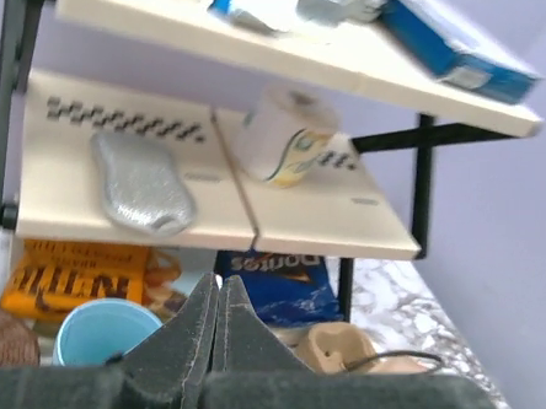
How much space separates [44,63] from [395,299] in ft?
2.302

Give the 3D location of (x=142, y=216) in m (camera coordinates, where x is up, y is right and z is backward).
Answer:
(-0.011, -0.120, -0.434)

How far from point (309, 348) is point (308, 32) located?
40.7 centimetres

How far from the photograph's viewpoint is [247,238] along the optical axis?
50.4 centimetres

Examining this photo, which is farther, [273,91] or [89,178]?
[273,91]

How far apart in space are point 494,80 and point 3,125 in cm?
44.9

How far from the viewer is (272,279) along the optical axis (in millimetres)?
700

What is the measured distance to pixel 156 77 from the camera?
2.171 feet

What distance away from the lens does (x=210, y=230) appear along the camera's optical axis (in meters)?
0.482

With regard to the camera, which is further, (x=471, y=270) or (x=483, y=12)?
(x=471, y=270)

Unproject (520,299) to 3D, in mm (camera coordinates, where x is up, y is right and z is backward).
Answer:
(-170, 441, -875)

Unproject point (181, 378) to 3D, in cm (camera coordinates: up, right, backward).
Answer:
(-2.6, -1.4, -7.1)

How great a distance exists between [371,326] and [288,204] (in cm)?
36.1

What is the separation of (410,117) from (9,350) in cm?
75.4

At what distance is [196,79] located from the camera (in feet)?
2.257

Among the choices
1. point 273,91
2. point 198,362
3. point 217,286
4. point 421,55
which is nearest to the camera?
point 198,362

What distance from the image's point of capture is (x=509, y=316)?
0.889 metres

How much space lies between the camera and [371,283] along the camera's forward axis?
916 millimetres

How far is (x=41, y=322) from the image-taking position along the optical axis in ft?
1.764

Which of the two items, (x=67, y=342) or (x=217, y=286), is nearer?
(x=217, y=286)

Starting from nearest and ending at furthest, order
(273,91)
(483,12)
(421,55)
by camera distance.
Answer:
(421,55)
(273,91)
(483,12)

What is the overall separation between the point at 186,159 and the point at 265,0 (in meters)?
0.253

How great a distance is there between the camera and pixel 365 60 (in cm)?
42.1
